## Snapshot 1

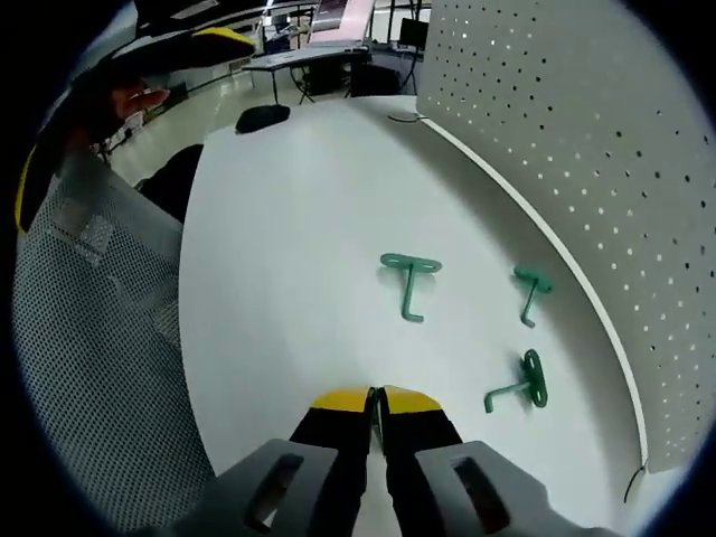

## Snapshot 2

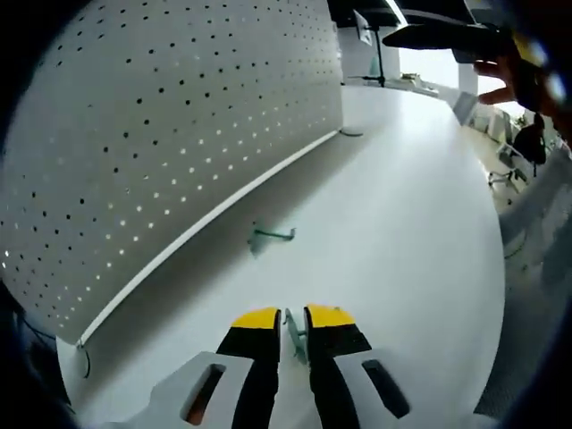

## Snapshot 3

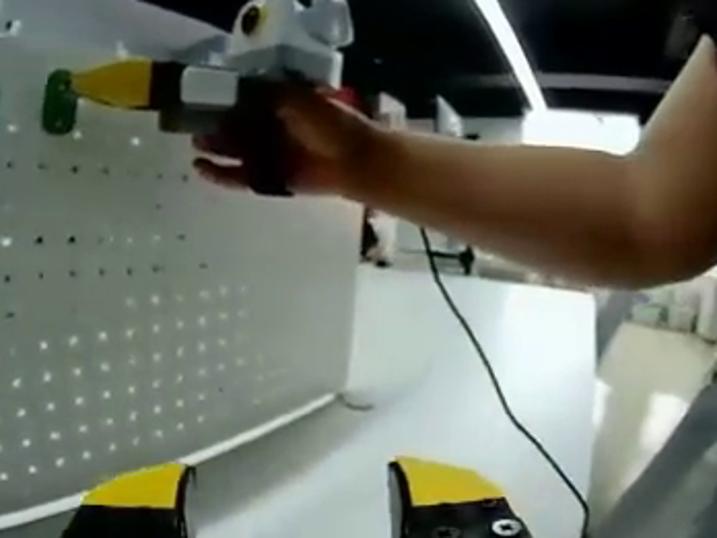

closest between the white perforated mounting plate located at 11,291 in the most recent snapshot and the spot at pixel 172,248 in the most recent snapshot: the white perforated mounting plate located at 11,291 in the most recent snapshot
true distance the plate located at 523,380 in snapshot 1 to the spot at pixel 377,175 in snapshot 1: 240 mm
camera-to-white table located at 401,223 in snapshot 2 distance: 186 mm
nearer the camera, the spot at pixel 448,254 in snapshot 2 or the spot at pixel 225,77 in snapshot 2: the spot at pixel 448,254 in snapshot 2
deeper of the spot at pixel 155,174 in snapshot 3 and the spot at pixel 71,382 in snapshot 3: the spot at pixel 155,174 in snapshot 3
